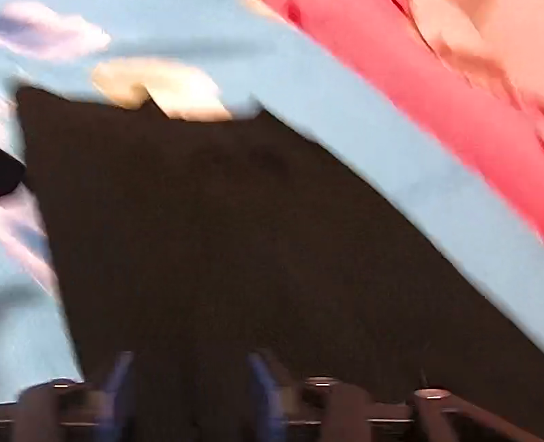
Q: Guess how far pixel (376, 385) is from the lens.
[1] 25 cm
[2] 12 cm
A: 1
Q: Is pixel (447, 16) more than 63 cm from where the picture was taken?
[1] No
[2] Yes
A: 2
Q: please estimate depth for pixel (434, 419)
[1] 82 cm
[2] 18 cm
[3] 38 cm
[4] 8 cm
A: 4
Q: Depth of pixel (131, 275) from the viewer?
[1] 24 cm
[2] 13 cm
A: 1
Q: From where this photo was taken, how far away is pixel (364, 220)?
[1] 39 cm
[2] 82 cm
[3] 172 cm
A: 1
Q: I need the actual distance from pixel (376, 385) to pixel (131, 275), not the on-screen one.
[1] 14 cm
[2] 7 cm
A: 1
